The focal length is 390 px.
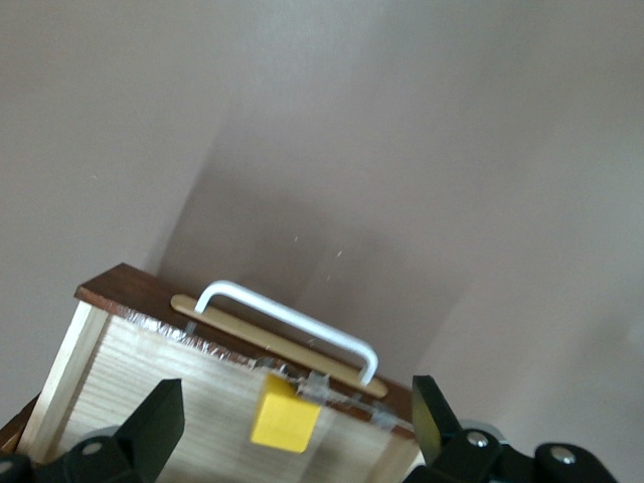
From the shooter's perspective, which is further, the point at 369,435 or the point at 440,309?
the point at 440,309

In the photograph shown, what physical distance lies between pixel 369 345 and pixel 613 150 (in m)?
0.38

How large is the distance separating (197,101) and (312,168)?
143 mm

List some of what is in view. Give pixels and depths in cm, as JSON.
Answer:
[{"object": "handle", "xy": [293, 317], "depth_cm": 32.8}, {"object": "block", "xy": [284, 424], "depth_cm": 31.8}, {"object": "drawer floor", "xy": [215, 392], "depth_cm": 36.3}]

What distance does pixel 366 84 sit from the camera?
1.392ft

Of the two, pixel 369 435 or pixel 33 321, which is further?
pixel 33 321

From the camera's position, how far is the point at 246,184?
1.455ft

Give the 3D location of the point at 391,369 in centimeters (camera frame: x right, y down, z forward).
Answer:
(8.9, 16.7, 51.2)

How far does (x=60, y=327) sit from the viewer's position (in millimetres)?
466

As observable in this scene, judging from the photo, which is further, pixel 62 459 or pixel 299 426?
pixel 299 426

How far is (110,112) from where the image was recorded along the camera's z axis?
16.37 inches

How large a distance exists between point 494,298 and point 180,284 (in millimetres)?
391

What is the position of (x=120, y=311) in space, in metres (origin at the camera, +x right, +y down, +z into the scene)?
(-0.147, 0.049, 0.278)

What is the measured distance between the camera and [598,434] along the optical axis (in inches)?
21.68

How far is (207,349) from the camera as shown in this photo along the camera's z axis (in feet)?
0.94

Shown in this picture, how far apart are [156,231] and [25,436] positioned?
0.22m

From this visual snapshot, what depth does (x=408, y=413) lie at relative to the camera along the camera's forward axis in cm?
33.3

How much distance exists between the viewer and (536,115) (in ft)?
1.45
